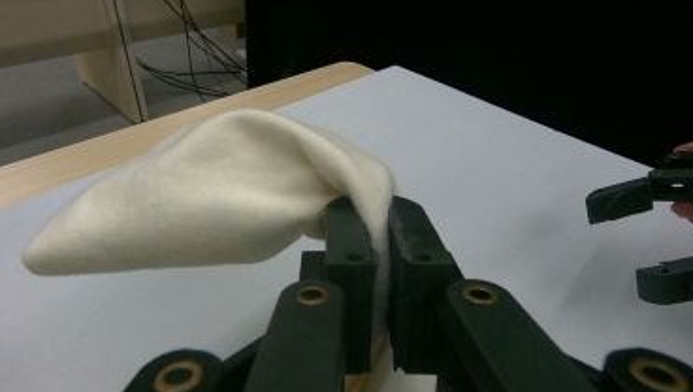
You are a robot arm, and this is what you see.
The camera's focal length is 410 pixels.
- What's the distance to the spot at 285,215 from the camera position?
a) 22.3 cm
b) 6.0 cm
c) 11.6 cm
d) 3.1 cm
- c
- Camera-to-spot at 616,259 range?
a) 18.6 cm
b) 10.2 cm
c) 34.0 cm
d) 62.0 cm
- c
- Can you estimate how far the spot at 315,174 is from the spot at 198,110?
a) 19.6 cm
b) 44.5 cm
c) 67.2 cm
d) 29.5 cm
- b
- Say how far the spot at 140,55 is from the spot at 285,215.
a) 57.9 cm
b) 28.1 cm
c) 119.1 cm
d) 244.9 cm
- d
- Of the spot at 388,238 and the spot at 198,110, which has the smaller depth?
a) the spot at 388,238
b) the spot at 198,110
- a
